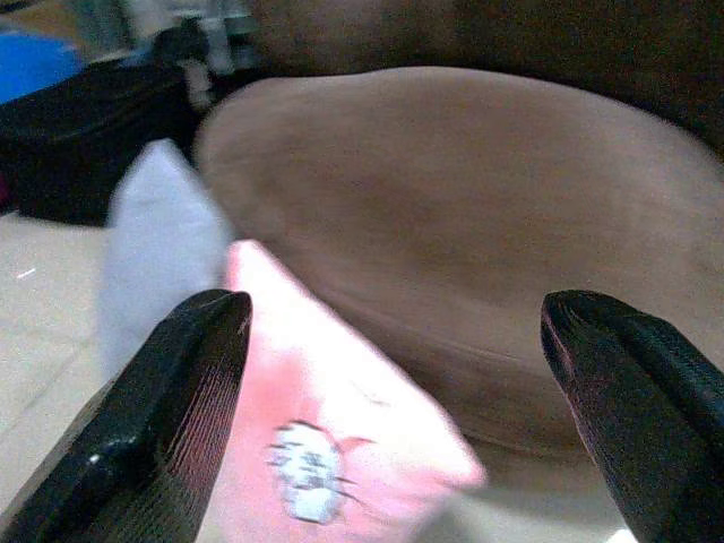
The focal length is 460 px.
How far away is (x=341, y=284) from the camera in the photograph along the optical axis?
0.41 metres

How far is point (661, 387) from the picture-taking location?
6.5cm

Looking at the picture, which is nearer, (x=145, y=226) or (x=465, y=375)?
(x=465, y=375)

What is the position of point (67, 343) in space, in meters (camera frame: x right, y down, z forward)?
(-0.535, 0.137, 0.832)

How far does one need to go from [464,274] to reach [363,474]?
0.556 ft

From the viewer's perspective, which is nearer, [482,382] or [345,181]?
[482,382]

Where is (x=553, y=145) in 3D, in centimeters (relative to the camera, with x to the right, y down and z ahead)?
(20.1, -12.8, 47.9)

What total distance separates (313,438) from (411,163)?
27.5cm

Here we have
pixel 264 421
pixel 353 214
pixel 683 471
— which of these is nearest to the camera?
pixel 683 471

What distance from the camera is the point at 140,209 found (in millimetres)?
522

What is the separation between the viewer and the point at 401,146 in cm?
48.3

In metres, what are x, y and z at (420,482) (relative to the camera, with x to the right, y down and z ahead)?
(0.037, 0.137, 0.293)

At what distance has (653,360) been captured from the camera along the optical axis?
0.225 feet

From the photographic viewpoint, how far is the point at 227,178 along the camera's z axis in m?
0.52

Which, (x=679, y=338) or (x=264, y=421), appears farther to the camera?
(x=264, y=421)

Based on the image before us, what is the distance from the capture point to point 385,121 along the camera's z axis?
52.4 cm

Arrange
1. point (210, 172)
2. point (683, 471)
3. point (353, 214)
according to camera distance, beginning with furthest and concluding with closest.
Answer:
1. point (210, 172)
2. point (353, 214)
3. point (683, 471)

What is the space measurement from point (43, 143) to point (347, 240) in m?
0.84

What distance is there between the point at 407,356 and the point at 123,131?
89.7 centimetres

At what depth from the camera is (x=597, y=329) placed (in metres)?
0.08

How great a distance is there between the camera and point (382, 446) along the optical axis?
0.31 m

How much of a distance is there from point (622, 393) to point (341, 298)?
1.100 feet

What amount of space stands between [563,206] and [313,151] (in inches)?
10.21
